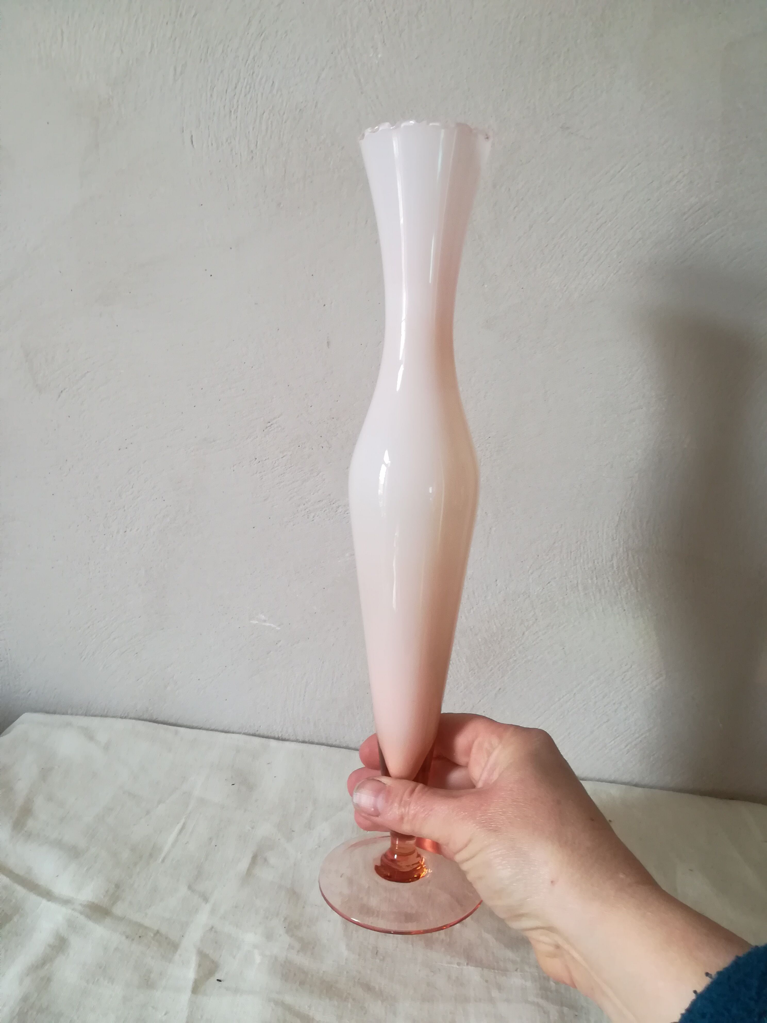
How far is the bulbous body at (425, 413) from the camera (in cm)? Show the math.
Edge pixels: (421, 123), (404, 775)
Real size ≈ 27.3 cm
Size in pixels = √((421 - 404)² + (775 - 123)²) = 652 px
Focal length ≈ 770 px
Distance from the camera = focal length × real size / size in pixels = 770 × 27.3 / 652 = 32.2 cm
